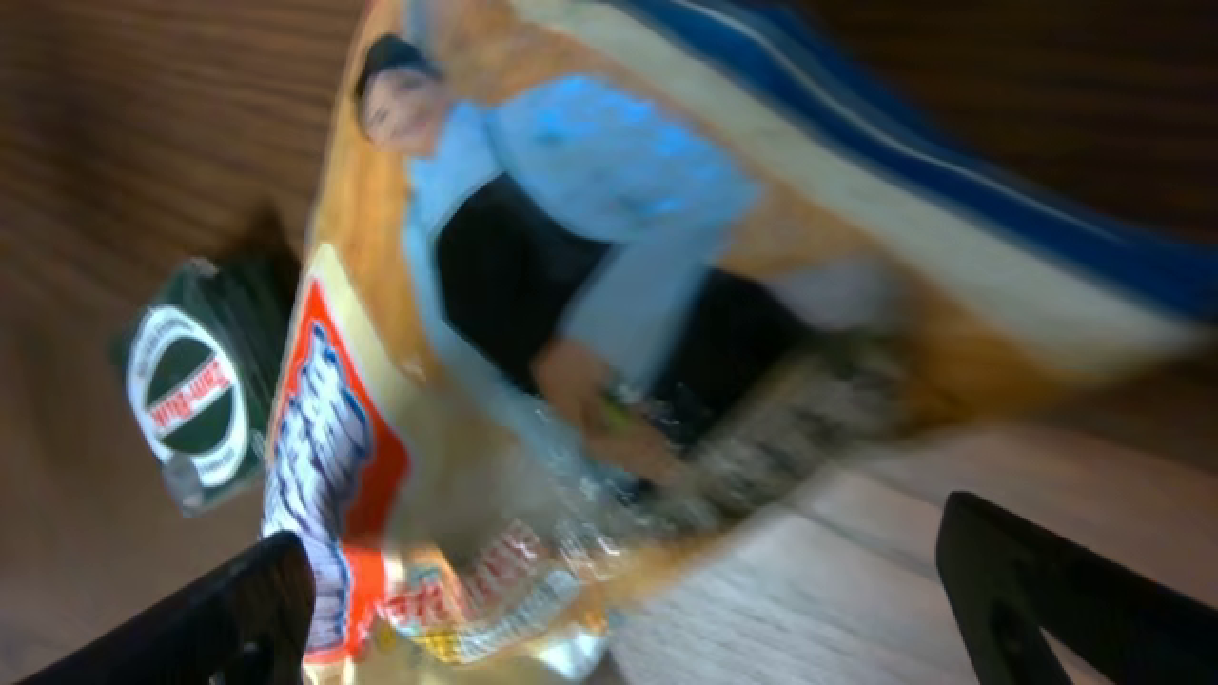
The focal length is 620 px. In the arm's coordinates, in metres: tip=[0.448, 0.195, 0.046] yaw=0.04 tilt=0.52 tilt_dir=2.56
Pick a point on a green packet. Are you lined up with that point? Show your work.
Green packet: at (200, 349)
Going straight down, the gripper lands at: (602, 566)
Error right in the picture ≈ -0.140 m
Error up in the picture ≈ 0.020 m
Picture right, in the arm's axes = (cos(yaw), sin(yaw)) = (cos(0.04), sin(0.04)) = (0.999, 0.040)
Picture up, in the arm's axes = (-sin(yaw), cos(yaw)) = (-0.040, 0.999)
Move = error right × picture right + error up × picture up = -0.140 × (0.999, 0.040) + 0.020 × (-0.040, 0.999) = (-0.141, 0.014) m
New position = tip + move = (0.448, 0.195) + (-0.141, 0.014) = (0.307, 0.209) m
Length of the move = √((-0.141)² + 0.014²) = 0.142 m
Lined up (within 0.02 m)? 0.142 ≥ 0.02, so no
